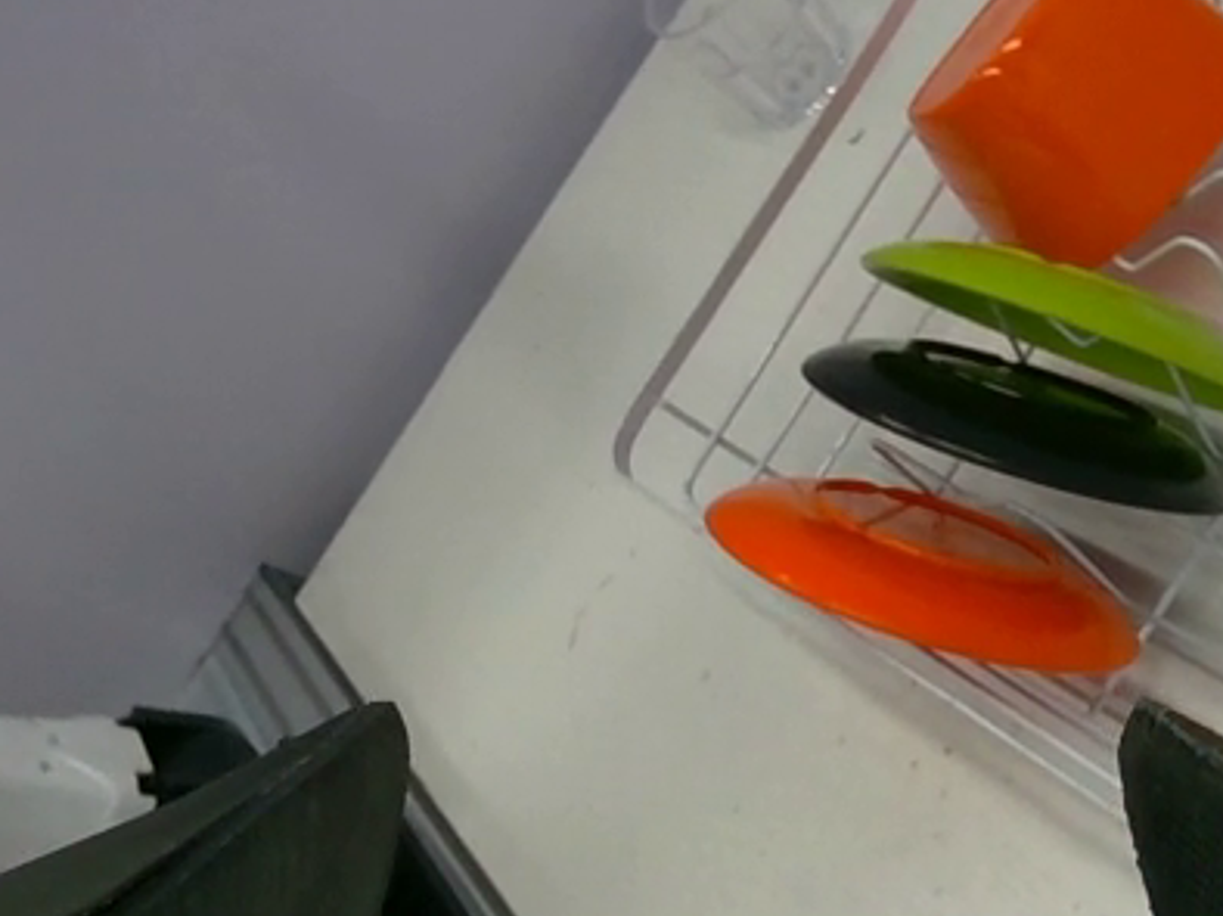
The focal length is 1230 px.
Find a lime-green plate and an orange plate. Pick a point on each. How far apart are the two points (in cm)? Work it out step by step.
Lime-green plate: pixel (1097, 321), depth ≈ 34.4 cm
Orange plate: pixel (911, 563), depth ≈ 36.4 cm
Gap in the image plane ≈ 8.5 cm
Depth gap = 36.4 − 34.4 = 2.0 cm
Straight-line distance = √(gap in the image plane² + depth gap²) = √(8.5² + 2.0²) = 8.7 cm
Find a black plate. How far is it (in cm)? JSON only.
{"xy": [1047, 430], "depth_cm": 35.9}
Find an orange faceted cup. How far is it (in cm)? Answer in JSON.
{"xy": [1097, 82], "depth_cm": 39.7}
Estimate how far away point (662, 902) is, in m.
0.528
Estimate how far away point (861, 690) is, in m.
0.504
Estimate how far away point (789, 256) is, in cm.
62.7
